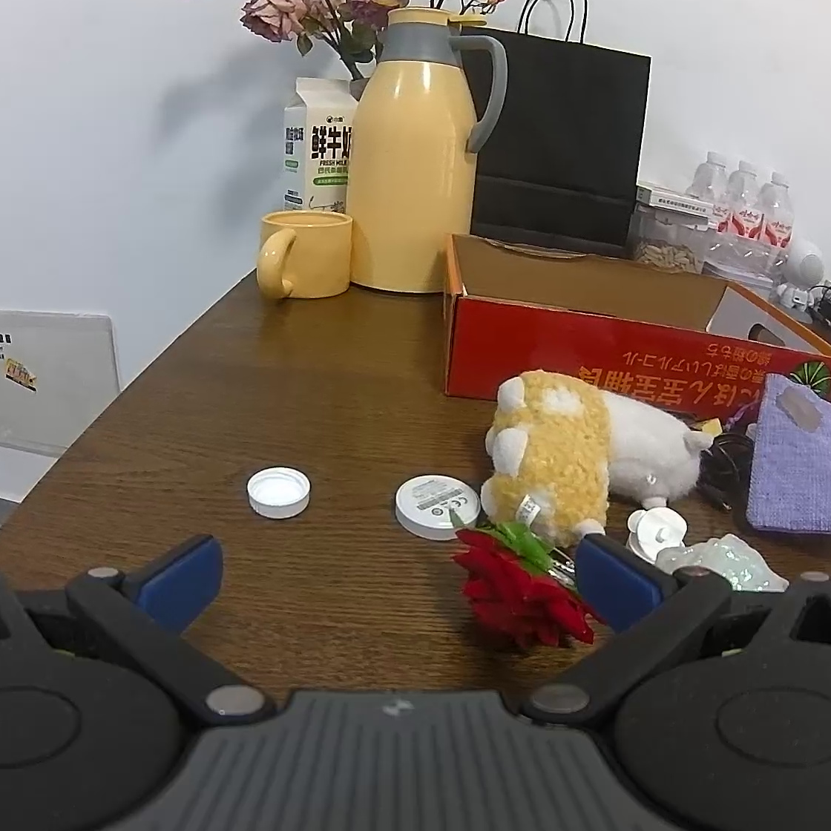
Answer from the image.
Q: From the camera's view, would pushing the yellow-and-white plush toy on its right side make it slide toward the white bottle cap @ 279,491?
A: Yes.
Q: To widen the gap between the white bottle cap @ 279,491 and the yellow-and-white plush toy by nudging only the yellow-and-white plush toy, which side of the yellow-and-white plush toy do you touch, right or left, in the camera's view?
A: Left.
Q: If the camera pans steadily, which direction, left or right, keeps the red cardboard box @ 634,345 in view the longest?
A: Right.
